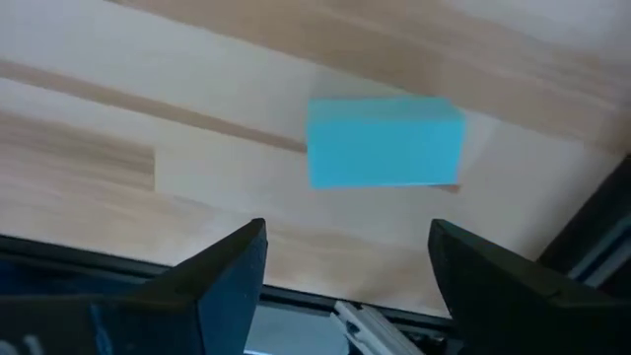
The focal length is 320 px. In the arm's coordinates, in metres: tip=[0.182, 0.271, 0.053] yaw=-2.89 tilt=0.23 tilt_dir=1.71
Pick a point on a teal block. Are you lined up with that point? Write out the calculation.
Teal block: at (385, 140)
Spot straight below the gripper: (346, 195)
Error right in the image ≈ 0.013 m
Error up in the image ≈ 0.025 m
Image right, in the arm's axes = (cos(yaw), sin(yaw)) = (cos(-2.89), sin(-2.89)) = (-0.969, -0.249)
Image up, in the arm's axes = (-sin(yaw), cos(yaw)) = (0.249, -0.969)
Move = error right × image right + error up × image up = 0.013 × (-0.969, -0.249) + 0.025 × (0.249, -0.969) = (-0.006, -0.027) m
Target = tip + move = (0.182, 0.271) + (-0.006, -0.027) = (0.176, 0.244) m
Distance to move = √((-0.006)² + (-0.027)²) = 0.028 m
Lined up (within 0.02 m)? 0.028 ≥ 0.02, so no
